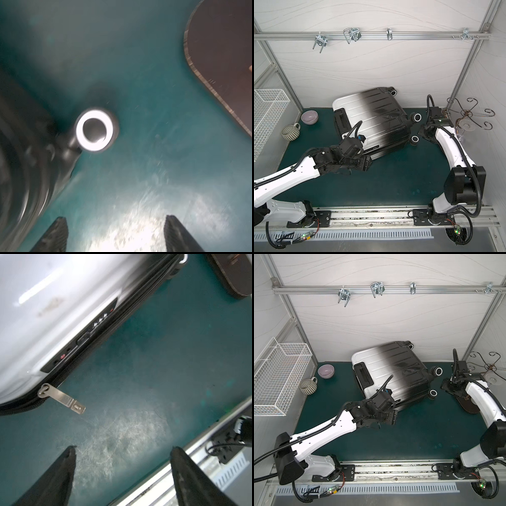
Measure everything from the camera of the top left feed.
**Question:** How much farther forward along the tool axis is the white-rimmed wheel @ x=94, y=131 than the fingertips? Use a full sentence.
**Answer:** The axial distance from the jaws to the white-rimmed wheel @ x=94, y=131 is 13.9cm.

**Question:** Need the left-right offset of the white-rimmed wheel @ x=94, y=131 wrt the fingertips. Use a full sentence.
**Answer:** Laterally, the white-rimmed wheel @ x=94, y=131 lies away from the gripper tips by 1.9cm to the left.

